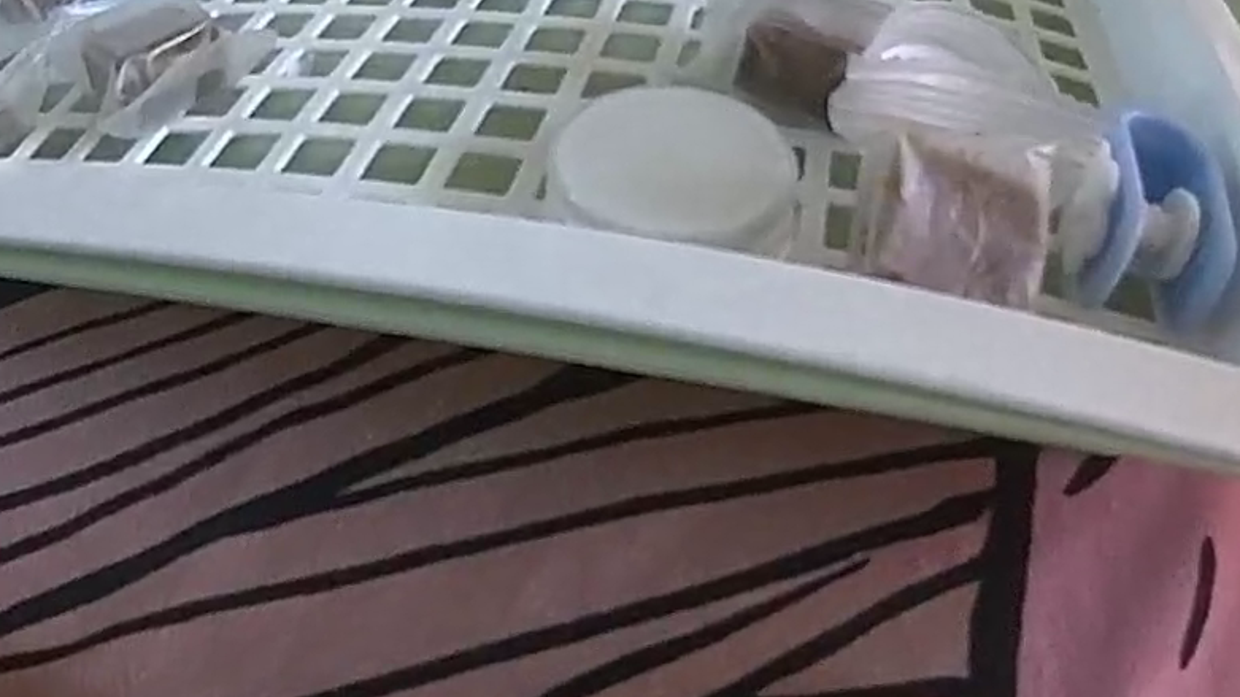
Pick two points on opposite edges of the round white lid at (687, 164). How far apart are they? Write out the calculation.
Actual span: about 3.7 cm
Opposite edges: (556, 144), (796, 182)
Apparent span = sqrt((796 - 556)^2 + (182 - 144)^2) = 243 px
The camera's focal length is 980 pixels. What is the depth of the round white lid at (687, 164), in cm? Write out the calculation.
Depth = focal length * actual span / apparent span = 980 * 3.7 / 243 = 14.9 cm
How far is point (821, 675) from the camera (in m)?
0.120
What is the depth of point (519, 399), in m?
0.147
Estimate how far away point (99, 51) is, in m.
0.162
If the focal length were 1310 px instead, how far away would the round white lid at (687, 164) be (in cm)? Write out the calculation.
Depth = focal length * actual span / apparent span = 1310 * 3.7 / 243 = 19.9 cm
